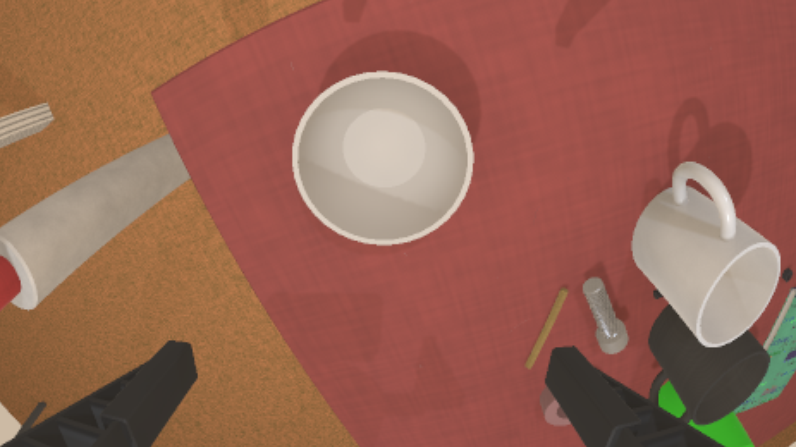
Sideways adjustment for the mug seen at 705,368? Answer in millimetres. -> From here, 240 mm right.
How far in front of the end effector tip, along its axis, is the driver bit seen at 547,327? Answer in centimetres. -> Looks like 15.7 cm.
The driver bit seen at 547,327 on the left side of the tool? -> nope
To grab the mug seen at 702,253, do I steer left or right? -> It's right for the mug seen at 702,253.
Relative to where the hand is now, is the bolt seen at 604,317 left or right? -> From what I can see, right.
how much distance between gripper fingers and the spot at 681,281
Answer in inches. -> The spot at 681,281 is 7.8 in away.
